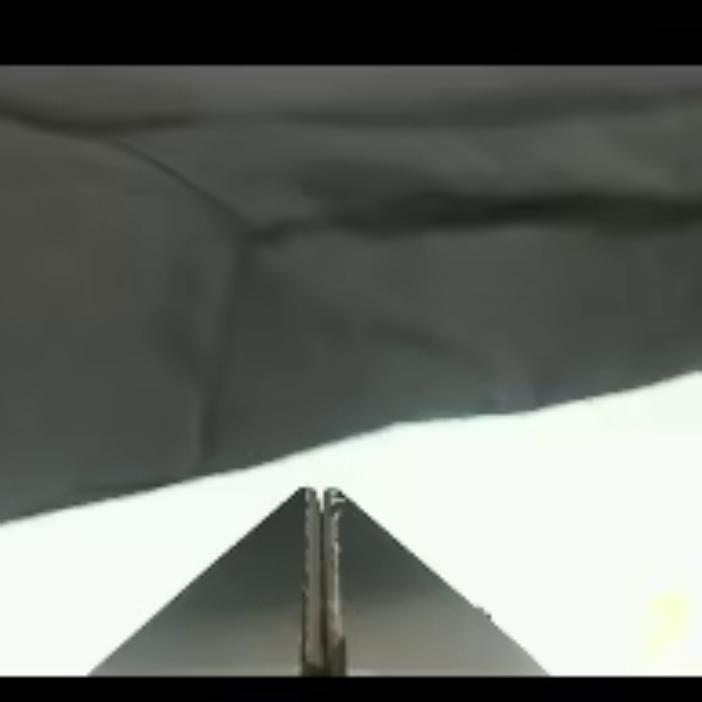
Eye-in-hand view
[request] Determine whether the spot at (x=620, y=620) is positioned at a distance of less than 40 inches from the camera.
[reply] Yes.
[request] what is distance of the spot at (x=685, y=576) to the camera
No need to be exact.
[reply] Approx. 17 inches.
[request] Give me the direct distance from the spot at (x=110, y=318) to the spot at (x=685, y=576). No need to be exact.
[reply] Approx. 12 inches.
